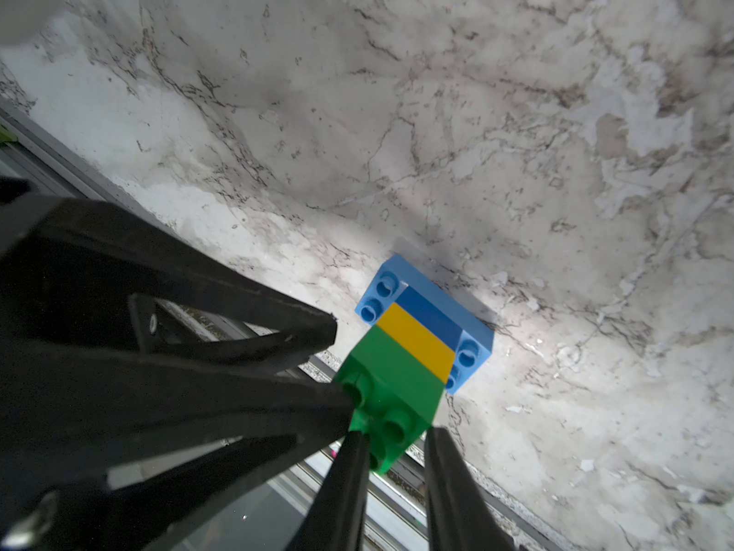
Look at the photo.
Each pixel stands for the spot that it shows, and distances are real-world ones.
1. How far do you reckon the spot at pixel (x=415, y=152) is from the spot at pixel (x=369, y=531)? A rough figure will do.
The distance separating the spot at pixel (x=415, y=152) and the spot at pixel (x=369, y=531) is roughly 25 centimetres.
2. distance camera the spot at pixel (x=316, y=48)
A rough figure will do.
The spot at pixel (x=316, y=48) is at a depth of 15 centimetres.
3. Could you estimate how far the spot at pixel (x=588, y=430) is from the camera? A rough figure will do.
From the viewpoint of this photo, the spot at pixel (x=588, y=430) is 14 centimetres away.
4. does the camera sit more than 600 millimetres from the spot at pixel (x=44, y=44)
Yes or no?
No
